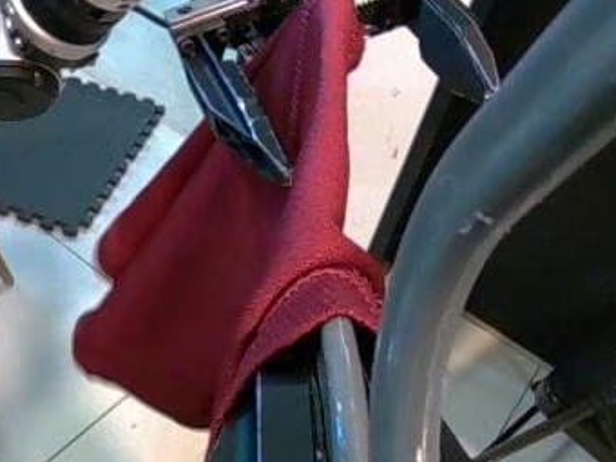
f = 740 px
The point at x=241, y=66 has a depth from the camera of 10.3 in.
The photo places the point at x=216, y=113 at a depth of 9.7 in.
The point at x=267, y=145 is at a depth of 8.8 in.
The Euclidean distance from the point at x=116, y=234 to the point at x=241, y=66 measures 4.3 in.
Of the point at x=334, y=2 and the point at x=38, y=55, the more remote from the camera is the point at x=38, y=55.
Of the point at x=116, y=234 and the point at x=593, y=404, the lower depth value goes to the point at x=116, y=234.
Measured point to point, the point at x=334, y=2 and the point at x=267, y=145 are 1.8 in apart.
